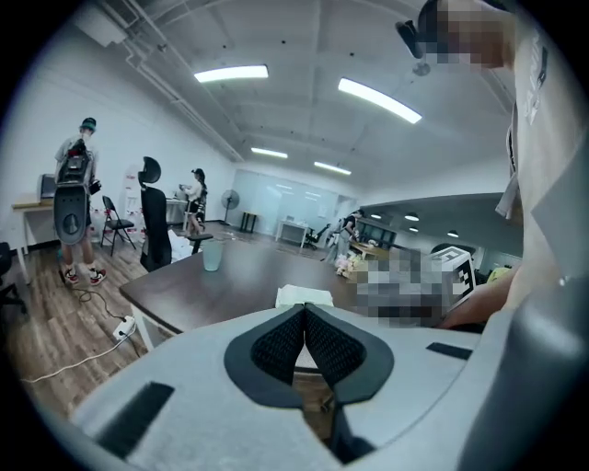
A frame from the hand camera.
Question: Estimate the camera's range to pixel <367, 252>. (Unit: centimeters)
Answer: 252.0

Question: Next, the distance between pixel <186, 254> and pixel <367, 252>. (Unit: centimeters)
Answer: 277.2

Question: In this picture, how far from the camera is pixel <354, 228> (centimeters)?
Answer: 311.1

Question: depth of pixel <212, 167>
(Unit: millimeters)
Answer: 3989

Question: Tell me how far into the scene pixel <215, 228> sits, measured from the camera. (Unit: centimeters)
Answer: 422.2

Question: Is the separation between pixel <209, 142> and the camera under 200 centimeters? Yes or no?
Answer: No

